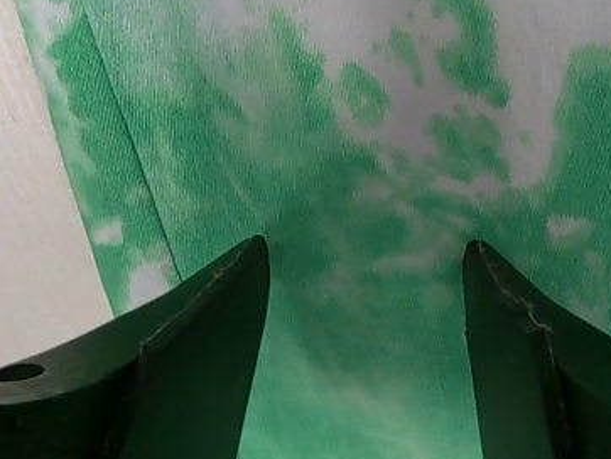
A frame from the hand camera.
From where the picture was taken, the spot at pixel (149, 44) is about 141 mm away.
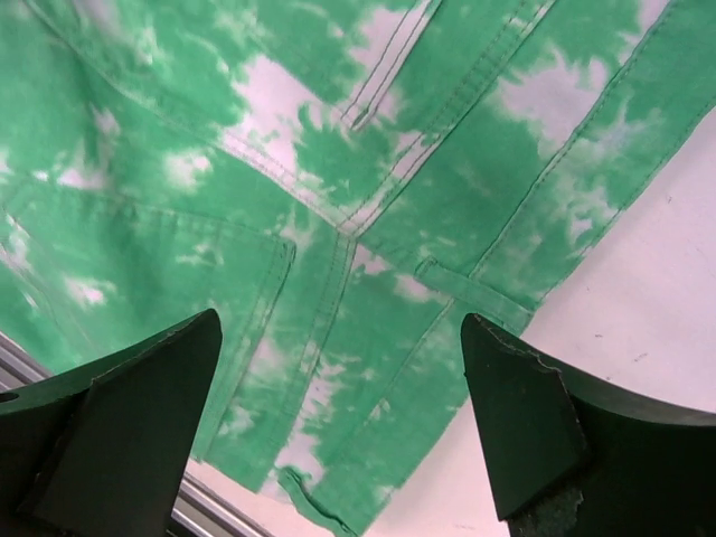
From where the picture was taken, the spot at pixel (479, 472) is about 266 mm away.
